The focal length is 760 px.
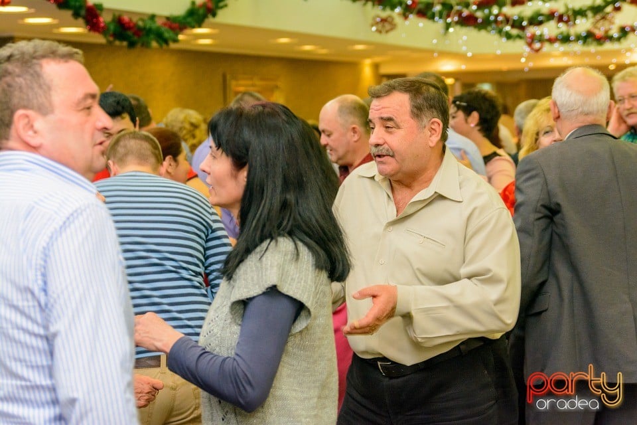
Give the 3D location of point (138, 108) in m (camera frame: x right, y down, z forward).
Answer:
(-1.27, -0.73, 5.33)

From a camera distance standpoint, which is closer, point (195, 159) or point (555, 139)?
point (555, 139)

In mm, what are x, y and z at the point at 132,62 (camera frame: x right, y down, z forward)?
(-2554, -2053, 10391)

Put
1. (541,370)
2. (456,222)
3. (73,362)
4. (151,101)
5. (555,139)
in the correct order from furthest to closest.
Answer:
(151,101) → (555,139) → (541,370) → (456,222) → (73,362)

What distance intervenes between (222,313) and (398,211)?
0.94m

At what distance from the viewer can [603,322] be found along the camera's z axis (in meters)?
2.87

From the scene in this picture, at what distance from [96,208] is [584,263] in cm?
203

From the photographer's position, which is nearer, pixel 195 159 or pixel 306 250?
pixel 306 250

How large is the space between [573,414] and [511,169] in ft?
7.26

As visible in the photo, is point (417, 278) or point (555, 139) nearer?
point (417, 278)

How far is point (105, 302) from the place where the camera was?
4.59ft

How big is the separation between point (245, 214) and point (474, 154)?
3.10 meters

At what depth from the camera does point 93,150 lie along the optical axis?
155cm

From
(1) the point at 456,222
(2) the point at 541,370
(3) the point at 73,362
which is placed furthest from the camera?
(2) the point at 541,370

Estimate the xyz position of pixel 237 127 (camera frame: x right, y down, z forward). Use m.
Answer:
(-0.21, -0.22, 1.97)

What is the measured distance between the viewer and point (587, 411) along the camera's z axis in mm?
2963

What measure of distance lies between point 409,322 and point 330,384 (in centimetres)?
44

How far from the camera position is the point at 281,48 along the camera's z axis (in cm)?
1180

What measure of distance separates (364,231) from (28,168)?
1.39 meters

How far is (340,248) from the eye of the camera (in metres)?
1.96

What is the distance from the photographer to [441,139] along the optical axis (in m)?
2.64

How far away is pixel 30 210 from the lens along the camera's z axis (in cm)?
140

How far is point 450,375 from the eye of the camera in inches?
99.2
